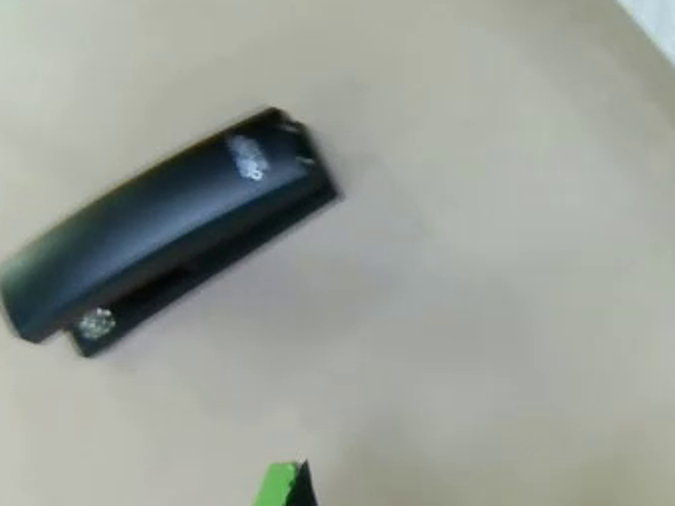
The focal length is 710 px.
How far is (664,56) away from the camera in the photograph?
0.223 meters

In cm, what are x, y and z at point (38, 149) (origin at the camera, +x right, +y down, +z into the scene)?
(-13.5, -4.6, 30.3)

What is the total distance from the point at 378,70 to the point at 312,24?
34 millimetres

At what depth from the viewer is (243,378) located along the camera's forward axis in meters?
0.259

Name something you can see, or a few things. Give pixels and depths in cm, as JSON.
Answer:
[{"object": "stapler", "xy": [167, 253], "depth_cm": 22.8}, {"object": "bench", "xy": [475, 264], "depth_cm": 23.6}]

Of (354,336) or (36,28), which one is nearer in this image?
(354,336)

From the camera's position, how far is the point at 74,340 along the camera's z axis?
0.273 metres

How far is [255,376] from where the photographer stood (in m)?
0.257

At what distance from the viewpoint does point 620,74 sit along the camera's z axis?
228 millimetres

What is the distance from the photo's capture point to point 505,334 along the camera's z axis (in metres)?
0.231

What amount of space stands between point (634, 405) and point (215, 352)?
0.150 m

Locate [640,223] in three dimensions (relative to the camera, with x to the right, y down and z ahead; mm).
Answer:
(99, -10, 220)

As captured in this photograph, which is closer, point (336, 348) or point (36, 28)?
point (336, 348)

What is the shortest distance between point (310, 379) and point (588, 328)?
0.098 meters

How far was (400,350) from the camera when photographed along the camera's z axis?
241 millimetres

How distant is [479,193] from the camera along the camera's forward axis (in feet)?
0.783

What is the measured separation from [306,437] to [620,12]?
0.616 ft
